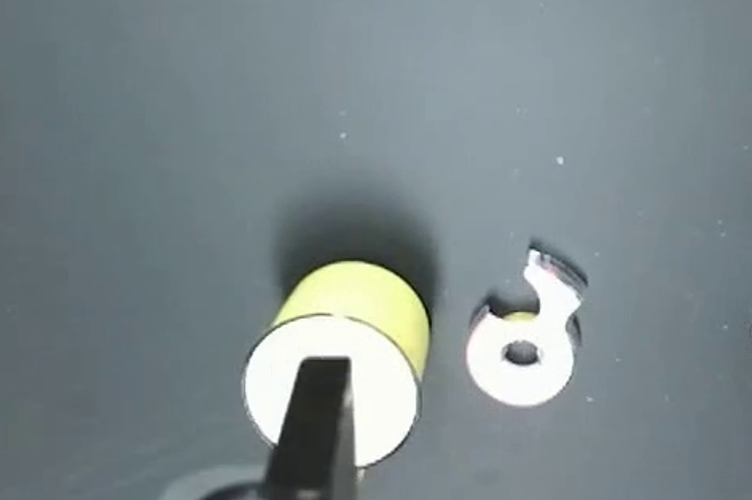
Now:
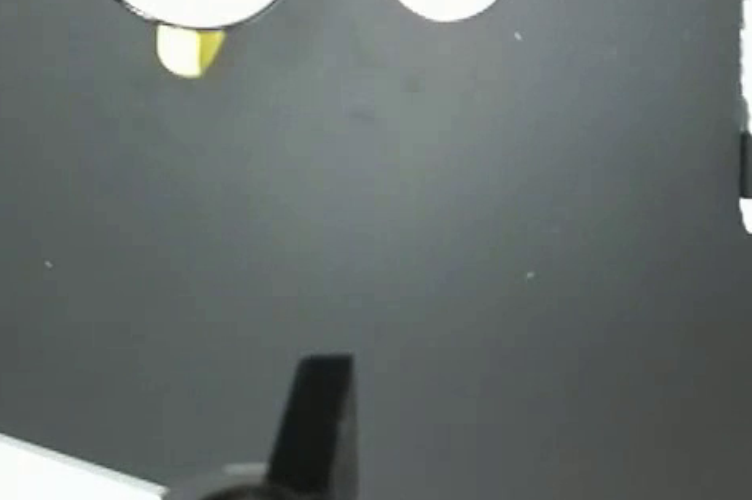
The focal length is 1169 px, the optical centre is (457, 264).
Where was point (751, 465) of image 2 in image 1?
out of view
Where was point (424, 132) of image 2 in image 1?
[533, 479]
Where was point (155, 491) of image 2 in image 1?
out of view
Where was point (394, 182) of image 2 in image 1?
out of view
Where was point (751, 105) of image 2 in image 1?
out of view
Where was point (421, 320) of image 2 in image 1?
out of view
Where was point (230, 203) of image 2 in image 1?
out of view
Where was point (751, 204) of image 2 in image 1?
out of view
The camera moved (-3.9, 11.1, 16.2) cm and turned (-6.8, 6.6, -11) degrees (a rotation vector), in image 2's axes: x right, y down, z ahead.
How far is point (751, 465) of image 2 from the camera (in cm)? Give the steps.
Same point in image 1: out of view, so can't triangulate
Depth by eye ~ 66.5 cm
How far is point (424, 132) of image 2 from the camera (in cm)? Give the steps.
Same point in image 1: (533, 479)
Lens distortion: small
Corrected for the turn = (533, 479) rotated by (6.8, -6.6, 11) degrees = (370, 336)
Parallax in y = 336 - 132 = 204 px
Pixels from centre = 336 - 264 = 72 px
Depth = (focal length * move down - pixels from centre * move ahead) / parallax = (1169 * 11.1 - 72 * 16.2) / 204 = (12975.9 - 1166.4) / 204 = 11809.5 / 204 = 57.9 cm
